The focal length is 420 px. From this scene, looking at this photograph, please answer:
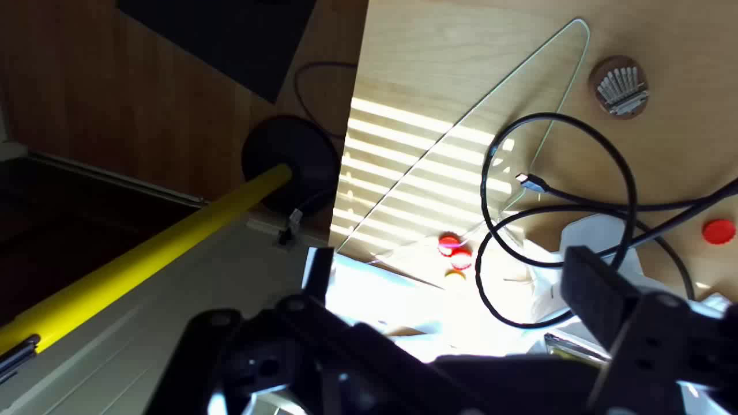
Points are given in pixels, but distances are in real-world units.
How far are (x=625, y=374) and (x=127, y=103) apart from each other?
6.039ft

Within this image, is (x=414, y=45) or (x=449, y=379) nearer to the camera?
(x=449, y=379)

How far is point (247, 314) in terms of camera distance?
1136 millimetres

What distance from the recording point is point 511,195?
1.791 ft

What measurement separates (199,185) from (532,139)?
4.663ft

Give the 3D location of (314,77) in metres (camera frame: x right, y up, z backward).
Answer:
(-0.179, 0.415, -1.319)

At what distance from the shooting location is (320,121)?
4.485 feet

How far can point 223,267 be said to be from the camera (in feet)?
4.253

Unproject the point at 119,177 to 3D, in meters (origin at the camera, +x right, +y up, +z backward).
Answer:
(-1.027, 0.132, -1.720)

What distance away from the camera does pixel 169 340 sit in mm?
1015

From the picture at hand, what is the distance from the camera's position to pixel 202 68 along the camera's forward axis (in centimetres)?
144.7

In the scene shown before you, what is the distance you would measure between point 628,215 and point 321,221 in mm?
1091

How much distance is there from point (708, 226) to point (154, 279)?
1233 mm

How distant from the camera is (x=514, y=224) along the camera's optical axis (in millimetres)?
560

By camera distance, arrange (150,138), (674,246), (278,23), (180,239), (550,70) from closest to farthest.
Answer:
1. (550,70)
2. (674,246)
3. (180,239)
4. (278,23)
5. (150,138)

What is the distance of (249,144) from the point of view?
1413 mm

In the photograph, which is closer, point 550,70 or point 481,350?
point 550,70
